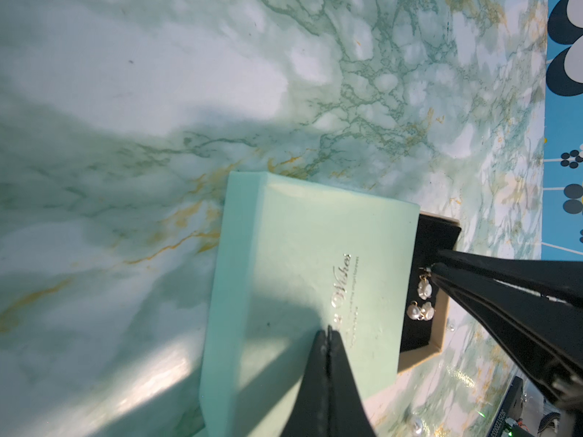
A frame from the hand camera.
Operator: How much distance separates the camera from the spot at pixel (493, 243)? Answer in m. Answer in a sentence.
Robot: The distance between the lens and the spot at pixel (493, 243) is 0.286 m.
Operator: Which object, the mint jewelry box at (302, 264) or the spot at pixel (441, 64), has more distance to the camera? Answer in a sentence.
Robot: In terms of distance to the camera, between the mint jewelry box at (302, 264) and the spot at pixel (441, 64) the larger belongs to the spot at pixel (441, 64).
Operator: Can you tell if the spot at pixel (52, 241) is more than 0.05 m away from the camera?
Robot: yep
